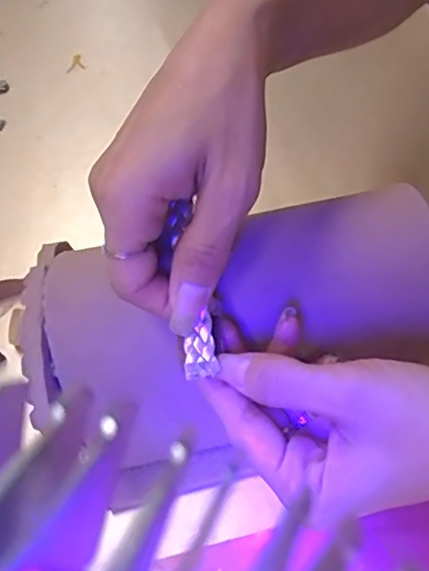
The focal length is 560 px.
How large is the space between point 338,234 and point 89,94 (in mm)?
349

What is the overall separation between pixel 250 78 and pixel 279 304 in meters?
0.101

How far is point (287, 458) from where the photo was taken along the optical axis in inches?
8.65

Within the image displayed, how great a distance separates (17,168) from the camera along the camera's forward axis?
483 millimetres

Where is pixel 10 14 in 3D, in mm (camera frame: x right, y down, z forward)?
(-221, -295, 602)

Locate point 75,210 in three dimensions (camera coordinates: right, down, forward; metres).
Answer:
(-0.113, -0.062, 0.459)

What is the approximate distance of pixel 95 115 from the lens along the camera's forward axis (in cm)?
50.5

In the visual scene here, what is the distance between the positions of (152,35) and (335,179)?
264mm

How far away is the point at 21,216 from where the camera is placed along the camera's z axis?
0.461 meters

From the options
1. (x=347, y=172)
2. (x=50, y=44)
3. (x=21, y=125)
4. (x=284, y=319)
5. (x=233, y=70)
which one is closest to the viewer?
(x=233, y=70)

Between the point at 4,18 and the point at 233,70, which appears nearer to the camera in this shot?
the point at 233,70

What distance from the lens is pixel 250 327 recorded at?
0.260 meters

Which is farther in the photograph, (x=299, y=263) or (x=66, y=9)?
(x=66, y=9)

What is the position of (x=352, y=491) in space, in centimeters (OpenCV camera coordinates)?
(5.0, 7.4, 20.2)

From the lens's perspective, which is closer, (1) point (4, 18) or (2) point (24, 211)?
(2) point (24, 211)

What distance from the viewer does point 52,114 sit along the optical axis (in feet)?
1.662

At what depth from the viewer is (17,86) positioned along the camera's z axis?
530 mm

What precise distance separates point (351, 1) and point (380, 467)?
239mm

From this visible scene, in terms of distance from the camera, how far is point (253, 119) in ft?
0.702

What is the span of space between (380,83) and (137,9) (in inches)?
10.84

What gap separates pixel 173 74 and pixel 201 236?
2.58 inches

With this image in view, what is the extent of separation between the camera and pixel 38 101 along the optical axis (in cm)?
51.6

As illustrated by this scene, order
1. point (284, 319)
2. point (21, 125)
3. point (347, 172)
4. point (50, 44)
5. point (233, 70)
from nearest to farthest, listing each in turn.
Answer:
point (233, 70), point (284, 319), point (347, 172), point (21, 125), point (50, 44)
